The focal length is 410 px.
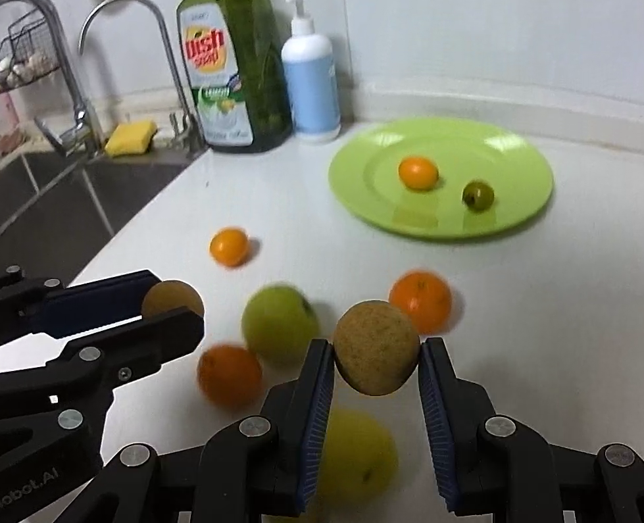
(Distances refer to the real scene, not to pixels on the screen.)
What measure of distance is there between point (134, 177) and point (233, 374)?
1.718 ft

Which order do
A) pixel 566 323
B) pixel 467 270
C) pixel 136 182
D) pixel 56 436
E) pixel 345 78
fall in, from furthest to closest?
pixel 136 182 > pixel 345 78 > pixel 467 270 > pixel 566 323 > pixel 56 436

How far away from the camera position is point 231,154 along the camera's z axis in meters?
0.52

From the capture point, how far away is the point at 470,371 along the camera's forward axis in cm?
23.5

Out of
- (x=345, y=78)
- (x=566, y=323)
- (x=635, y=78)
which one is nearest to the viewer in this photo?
(x=566, y=323)

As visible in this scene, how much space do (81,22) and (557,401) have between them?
3.041ft

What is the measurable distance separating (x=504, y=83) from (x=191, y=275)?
0.42 m

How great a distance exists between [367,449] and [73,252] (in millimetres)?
732

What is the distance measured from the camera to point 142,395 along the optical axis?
0.26m

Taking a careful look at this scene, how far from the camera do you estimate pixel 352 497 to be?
16.8 centimetres

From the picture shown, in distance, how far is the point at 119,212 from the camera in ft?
2.34

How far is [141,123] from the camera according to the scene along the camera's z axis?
2.095 ft

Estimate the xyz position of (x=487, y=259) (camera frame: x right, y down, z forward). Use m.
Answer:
(0.131, -0.001, 0.303)

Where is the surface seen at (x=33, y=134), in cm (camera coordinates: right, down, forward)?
(-80.6, -32.6, 86.9)

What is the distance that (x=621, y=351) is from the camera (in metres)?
0.21

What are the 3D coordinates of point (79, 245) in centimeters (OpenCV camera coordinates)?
(-48.2, -2.4, 70.2)

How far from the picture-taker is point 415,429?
0.21 m

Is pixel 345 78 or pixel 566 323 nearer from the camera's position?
pixel 566 323

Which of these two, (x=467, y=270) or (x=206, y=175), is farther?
(x=206, y=175)

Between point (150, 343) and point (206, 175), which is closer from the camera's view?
point (150, 343)

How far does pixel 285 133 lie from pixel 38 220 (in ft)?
1.62

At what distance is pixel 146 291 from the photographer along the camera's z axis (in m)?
0.16

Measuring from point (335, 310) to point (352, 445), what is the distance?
0.13 m
